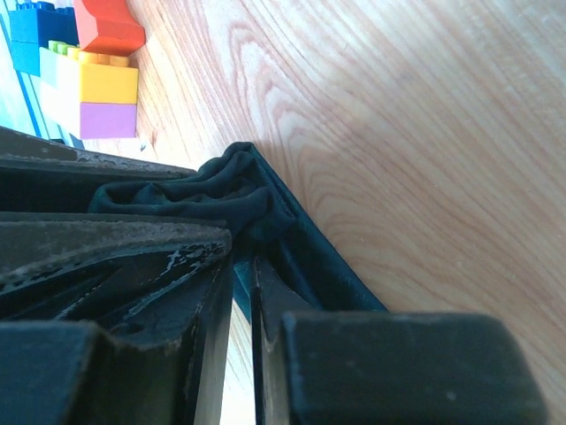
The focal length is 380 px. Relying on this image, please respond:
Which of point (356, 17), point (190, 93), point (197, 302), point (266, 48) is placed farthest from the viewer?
point (190, 93)

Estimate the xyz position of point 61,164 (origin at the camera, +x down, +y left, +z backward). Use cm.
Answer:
(-1.1, 4.8, -7.9)

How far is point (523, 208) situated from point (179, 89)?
5.79 inches

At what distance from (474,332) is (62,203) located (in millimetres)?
83

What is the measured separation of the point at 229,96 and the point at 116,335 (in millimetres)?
112

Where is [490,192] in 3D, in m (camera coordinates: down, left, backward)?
(-0.005, -0.050, -0.096)

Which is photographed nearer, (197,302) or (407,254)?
(197,302)

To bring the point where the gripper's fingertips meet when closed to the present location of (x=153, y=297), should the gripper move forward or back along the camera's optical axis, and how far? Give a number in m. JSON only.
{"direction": "back", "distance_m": 0.050}

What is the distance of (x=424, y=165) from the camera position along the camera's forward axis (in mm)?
106

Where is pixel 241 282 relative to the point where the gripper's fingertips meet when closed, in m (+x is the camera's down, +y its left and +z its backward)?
(0.011, 0.000, -0.003)

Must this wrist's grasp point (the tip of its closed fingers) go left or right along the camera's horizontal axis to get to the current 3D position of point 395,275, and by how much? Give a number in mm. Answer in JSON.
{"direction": "right", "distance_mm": 51}

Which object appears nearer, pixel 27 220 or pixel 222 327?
pixel 27 220

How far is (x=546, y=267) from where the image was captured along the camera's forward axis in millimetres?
91

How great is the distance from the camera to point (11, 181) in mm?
72

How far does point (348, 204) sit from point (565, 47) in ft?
0.211

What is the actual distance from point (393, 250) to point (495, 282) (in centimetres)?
2.8

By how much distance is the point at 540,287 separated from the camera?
92 millimetres

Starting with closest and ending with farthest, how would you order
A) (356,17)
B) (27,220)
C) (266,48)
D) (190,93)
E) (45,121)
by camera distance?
1. (27,220)
2. (356,17)
3. (266,48)
4. (190,93)
5. (45,121)

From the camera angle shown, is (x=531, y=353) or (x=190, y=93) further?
(x=190, y=93)

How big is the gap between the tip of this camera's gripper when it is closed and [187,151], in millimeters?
63

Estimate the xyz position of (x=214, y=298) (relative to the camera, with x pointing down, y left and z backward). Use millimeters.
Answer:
(23, 18, -100)

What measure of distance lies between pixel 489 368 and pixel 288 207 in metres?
0.108

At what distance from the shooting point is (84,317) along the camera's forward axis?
0.277ft

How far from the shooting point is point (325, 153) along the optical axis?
5.00 inches

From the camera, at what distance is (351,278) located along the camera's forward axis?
12.5 cm

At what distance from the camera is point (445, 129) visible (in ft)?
0.330

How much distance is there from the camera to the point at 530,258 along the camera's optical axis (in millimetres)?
93
